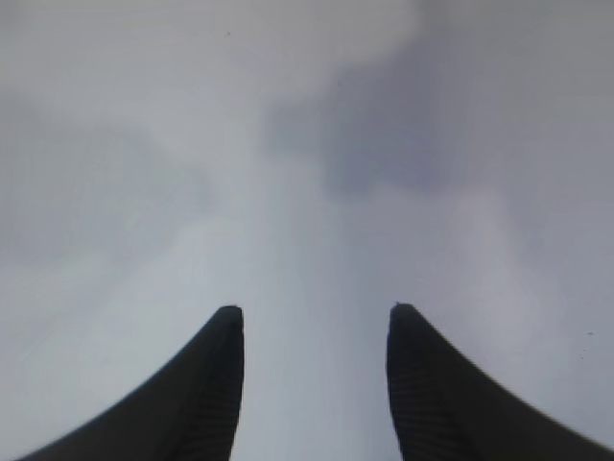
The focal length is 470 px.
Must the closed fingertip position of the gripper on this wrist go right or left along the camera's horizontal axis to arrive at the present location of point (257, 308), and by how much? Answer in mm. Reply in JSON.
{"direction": "left", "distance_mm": 28}

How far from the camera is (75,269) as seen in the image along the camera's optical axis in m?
0.233

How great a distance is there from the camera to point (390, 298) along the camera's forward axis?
0.802 ft

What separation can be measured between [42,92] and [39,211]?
57mm

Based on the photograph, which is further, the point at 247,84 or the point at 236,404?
the point at 247,84

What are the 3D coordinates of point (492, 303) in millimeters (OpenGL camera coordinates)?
(97, -46, -249)

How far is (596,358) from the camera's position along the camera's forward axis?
0.837 feet

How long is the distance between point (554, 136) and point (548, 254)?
0.061 m

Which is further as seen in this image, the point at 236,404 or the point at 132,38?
the point at 132,38

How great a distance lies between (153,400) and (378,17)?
0.694ft

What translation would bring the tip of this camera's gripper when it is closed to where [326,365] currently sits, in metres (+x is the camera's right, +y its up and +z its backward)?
(0.008, -0.046, -0.124)

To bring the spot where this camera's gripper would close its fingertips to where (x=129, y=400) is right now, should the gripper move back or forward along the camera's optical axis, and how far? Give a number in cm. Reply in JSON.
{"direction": "back", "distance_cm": 4.3}

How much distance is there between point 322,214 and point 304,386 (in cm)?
8.9

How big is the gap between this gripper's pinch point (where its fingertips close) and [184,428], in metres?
0.055

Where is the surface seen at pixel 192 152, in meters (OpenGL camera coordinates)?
(-0.057, 0.031, -0.233)

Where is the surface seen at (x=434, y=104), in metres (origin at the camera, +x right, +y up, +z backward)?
(0.064, 0.056, -0.240)

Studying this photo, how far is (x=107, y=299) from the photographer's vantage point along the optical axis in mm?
235

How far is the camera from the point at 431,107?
9.43 inches

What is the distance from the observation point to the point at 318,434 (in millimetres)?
247

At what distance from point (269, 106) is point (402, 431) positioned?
16.9cm

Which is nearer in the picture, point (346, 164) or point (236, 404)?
point (236, 404)

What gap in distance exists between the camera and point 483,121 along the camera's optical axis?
0.242m

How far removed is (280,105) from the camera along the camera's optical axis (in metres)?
0.234

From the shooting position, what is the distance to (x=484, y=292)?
24.8 cm

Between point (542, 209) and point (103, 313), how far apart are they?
0.752 ft
